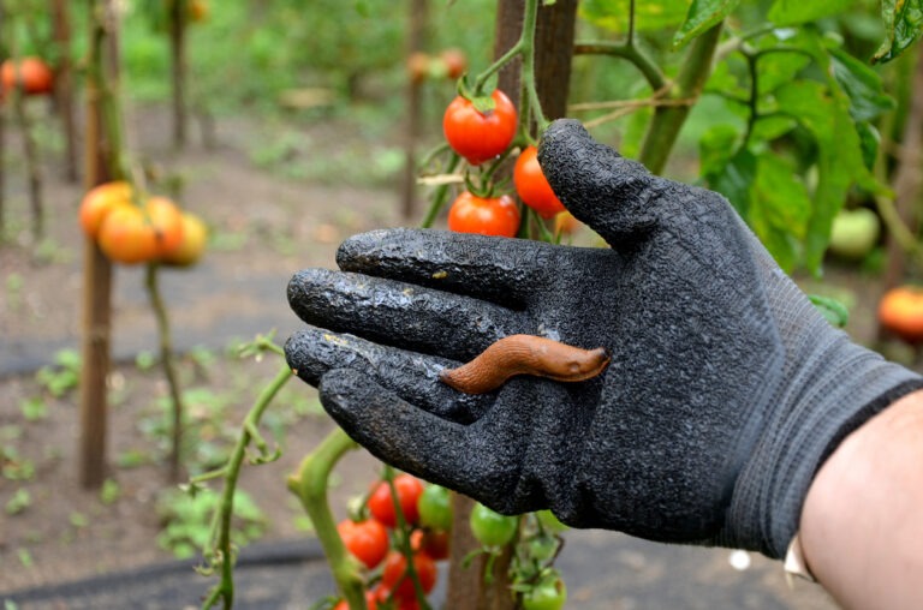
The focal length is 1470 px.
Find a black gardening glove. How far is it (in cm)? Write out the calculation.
Location: (661, 389)
Opposite edges: (291, 303), (921, 384)
Apparent size = sqrt((921 - 291)^2 + (384 - 303)^2) = 635 px
Actual size ≈ 23.0 cm
Distance from the camera = focal length * actual size / apparent size = 1470 * 23.0 / 635 = 53.2 cm
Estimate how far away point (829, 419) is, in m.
0.510
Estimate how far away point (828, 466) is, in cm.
50.3
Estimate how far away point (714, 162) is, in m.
0.721
